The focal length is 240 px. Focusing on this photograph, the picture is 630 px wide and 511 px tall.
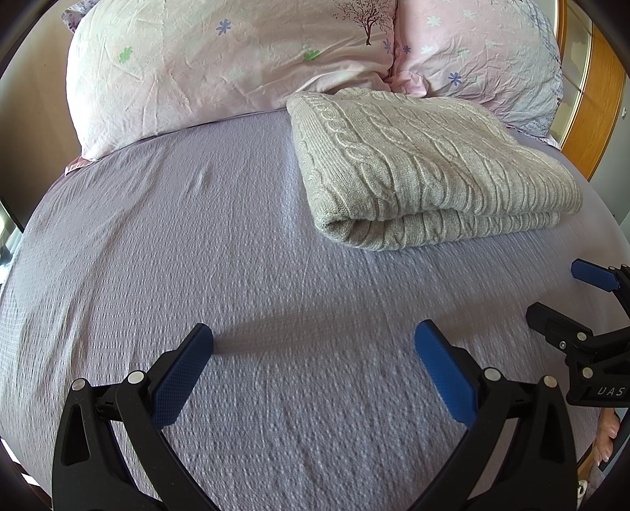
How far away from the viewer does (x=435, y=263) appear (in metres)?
0.145

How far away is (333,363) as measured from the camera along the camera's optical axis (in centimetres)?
11.1

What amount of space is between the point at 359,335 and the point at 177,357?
8.7 centimetres

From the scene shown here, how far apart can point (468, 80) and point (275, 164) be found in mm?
363

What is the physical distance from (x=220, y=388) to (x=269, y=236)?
0.324 feet

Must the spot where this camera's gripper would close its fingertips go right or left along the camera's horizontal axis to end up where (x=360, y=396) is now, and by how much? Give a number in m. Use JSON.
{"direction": "right", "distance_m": 0.022}

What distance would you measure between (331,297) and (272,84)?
0.280 metres

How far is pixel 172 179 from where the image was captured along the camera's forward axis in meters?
0.201

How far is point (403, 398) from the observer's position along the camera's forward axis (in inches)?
3.86

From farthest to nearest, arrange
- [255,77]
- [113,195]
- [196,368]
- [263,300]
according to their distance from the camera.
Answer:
[255,77] → [113,195] → [263,300] → [196,368]

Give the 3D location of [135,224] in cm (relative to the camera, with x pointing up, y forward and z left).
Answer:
(2.8, 16.6, 15.2)

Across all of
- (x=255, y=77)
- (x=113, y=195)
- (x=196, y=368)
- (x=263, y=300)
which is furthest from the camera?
(x=255, y=77)

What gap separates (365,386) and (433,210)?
10.7 cm

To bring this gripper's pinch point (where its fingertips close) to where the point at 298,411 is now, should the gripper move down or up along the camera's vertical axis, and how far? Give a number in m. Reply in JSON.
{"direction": "down", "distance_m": 0.037}

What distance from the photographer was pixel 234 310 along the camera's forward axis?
0.419 feet

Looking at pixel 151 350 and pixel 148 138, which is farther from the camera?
pixel 148 138

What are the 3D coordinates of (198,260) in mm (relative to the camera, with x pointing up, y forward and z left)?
(-2, 147, 76)

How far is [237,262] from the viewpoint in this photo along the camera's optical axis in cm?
14.6

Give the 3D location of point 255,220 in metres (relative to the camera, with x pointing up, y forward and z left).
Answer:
(0.026, 0.167, 0.041)

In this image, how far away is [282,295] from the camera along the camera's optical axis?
13.4cm

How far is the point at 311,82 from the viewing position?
260 mm

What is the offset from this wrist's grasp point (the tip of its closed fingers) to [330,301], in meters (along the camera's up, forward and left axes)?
(0.010, 0.001, -0.010)

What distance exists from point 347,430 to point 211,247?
13.7 centimetres

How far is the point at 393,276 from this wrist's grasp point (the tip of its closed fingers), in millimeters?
54

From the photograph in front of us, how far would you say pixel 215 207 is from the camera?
6.93 inches

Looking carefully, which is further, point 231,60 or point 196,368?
point 231,60

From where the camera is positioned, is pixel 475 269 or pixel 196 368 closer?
pixel 196 368
